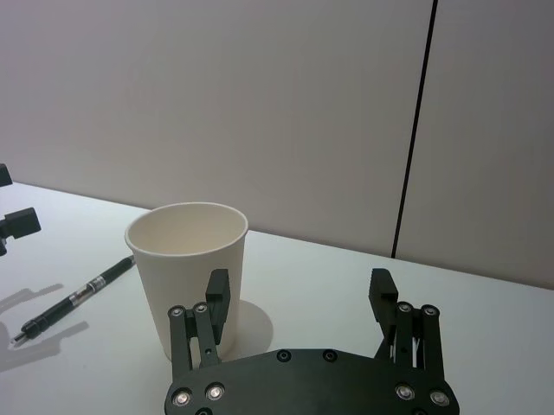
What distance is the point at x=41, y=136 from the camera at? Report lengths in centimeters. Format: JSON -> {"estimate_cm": 58.4}
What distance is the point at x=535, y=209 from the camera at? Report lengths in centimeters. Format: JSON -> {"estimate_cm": 35.3}
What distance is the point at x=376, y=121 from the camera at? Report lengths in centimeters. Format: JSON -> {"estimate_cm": 37.9}
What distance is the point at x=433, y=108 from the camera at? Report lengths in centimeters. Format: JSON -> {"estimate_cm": 35.3}
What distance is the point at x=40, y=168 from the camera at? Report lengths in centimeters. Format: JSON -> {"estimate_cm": 61.8}
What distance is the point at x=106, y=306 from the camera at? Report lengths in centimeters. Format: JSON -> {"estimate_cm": 33.7}
